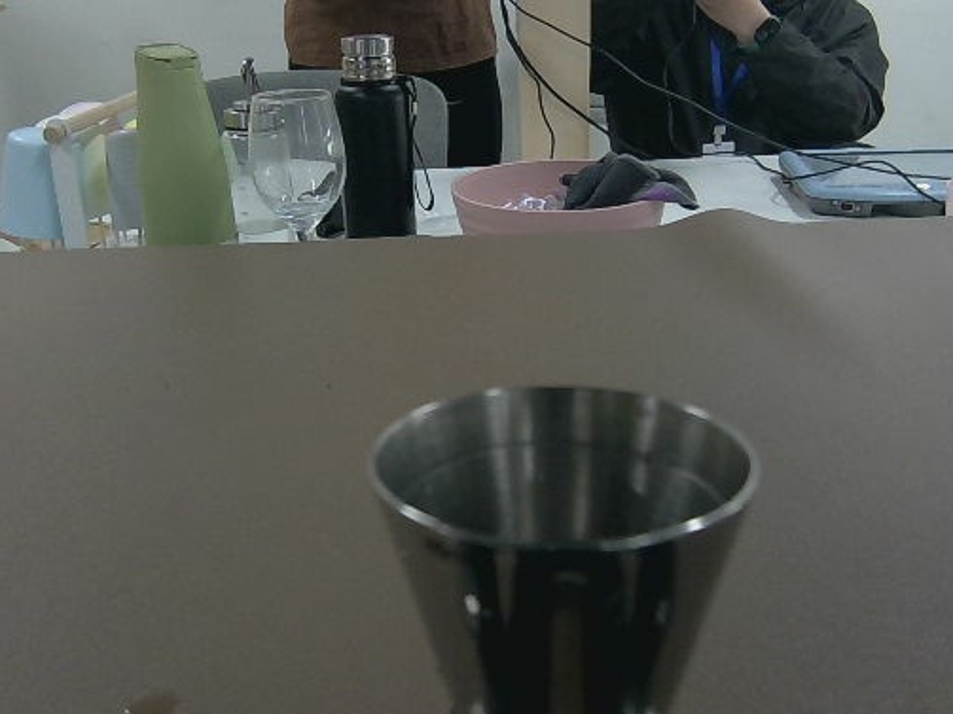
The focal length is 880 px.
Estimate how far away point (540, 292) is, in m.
0.519
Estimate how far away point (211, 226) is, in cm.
68.5
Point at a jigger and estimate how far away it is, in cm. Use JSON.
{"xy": [563, 517], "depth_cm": 19.8}
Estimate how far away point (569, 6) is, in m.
1.149
